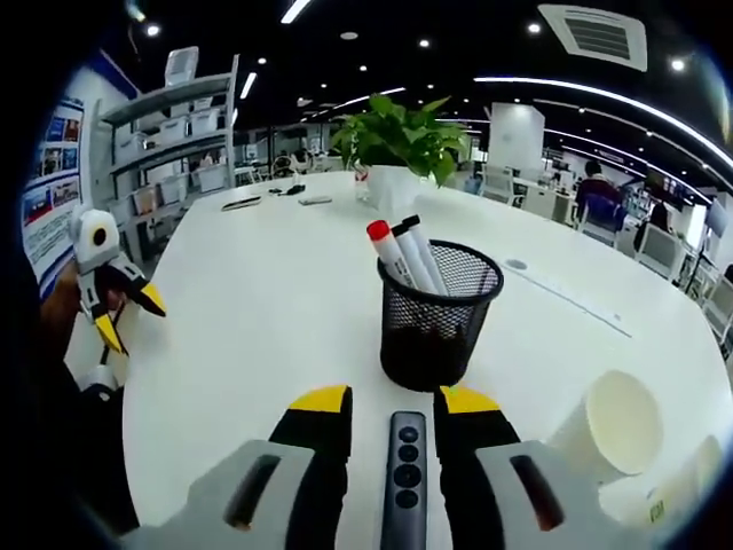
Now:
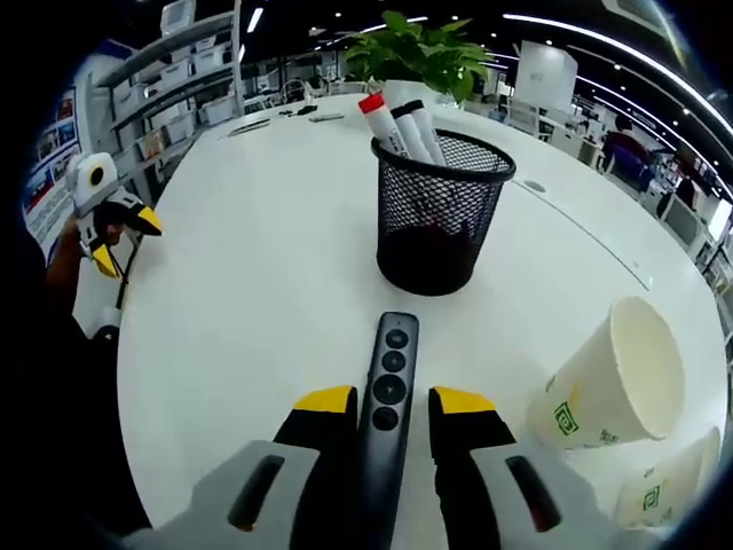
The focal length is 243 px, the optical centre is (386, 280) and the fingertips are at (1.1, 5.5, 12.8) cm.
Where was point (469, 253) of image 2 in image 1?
[464, 355]
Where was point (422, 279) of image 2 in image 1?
[423, 378]
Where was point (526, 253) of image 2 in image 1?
[515, 337]
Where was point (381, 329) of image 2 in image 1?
[394, 426]
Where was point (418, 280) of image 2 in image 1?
[418, 378]
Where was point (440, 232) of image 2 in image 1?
[438, 337]
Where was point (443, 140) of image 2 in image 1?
[437, 250]
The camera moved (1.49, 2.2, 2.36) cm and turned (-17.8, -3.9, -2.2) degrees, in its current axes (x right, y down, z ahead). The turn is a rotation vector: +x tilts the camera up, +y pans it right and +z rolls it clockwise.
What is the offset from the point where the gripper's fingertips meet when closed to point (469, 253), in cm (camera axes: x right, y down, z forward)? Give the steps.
Same point in image 1: (464, 355)
Lens distortion: too large to triangulate
Depth ≈ 15.0 cm
Right of the camera ≈ 5.3 cm
Down from the camera ≈ -1.7 cm
From the fingertips = (right, down, depth) − fingertips = (5.3, -1.7, 15.0) − (1.1, 5.5, 12.8) = (4.2, -7.2, 2.2) cm
Between the fingers? no
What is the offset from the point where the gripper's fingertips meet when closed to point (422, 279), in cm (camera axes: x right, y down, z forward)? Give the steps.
Same point in image 1: (423, 378)
Lens distortion: too large to triangulate
Depth ≈ 16.4 cm
Right of the camera = (x − centre x) × depth / focal length = (422 − 386) × 16.4 / 243 = 2.4 cm
Down from the camera = (y − centre y) × depth / focal length = (279 − 280) × 16.4 / 243 = -0.1 cm
From the fingertips = (right, down, depth) − fingertips = (2.4, -0.1, 16.4) − (1.1, 5.5, 12.8) = (1.3, -5.6, 3.6) cm
Between the fingers? no
